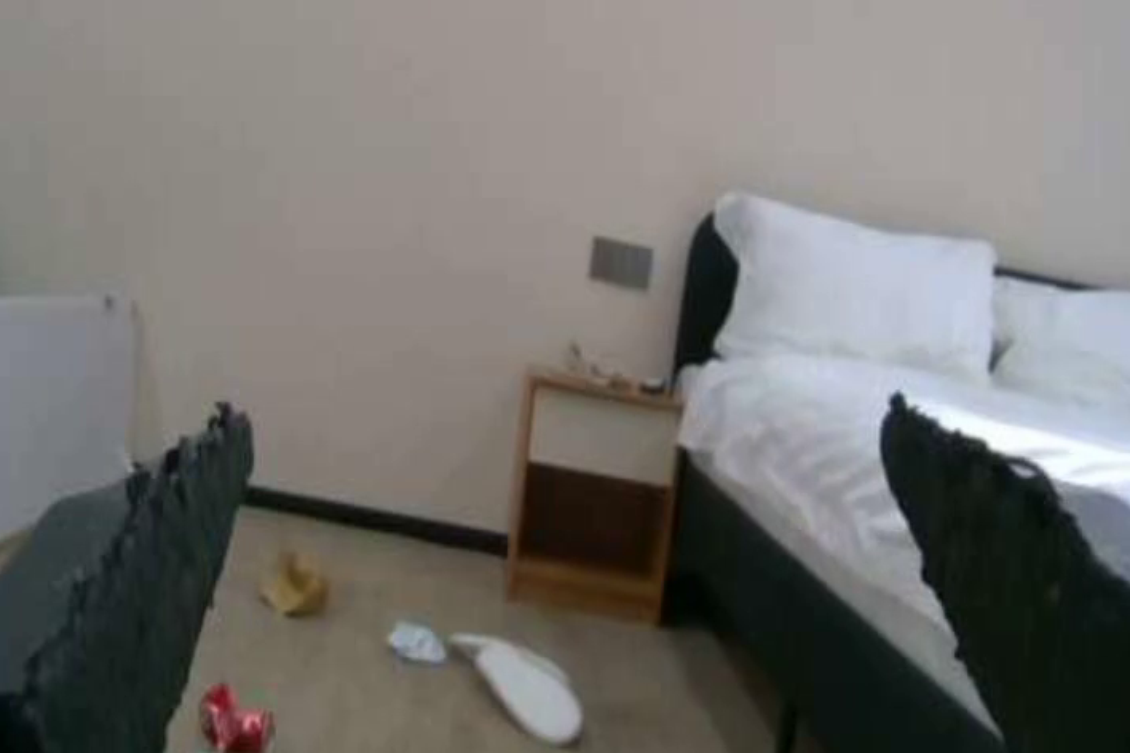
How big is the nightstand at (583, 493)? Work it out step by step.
Real size ≈ 40.8 cm
Opposite edges: (515, 485), (673, 504)
Size in pixels = √((673 − 515)² + (504 − 485)²) = 159 px
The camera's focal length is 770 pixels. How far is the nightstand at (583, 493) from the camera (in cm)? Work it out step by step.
Depth = focal length × real size / size in pixels = 770 × 40.8 / 159 = 197.6 cm
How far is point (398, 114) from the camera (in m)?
2.11
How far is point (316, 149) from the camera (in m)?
2.12
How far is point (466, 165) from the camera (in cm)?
213.9
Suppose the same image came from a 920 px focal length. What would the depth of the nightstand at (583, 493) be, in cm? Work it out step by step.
Depth = focal length × real size / size in pixels = 920 × 40.8 / 159 = 236.1 cm
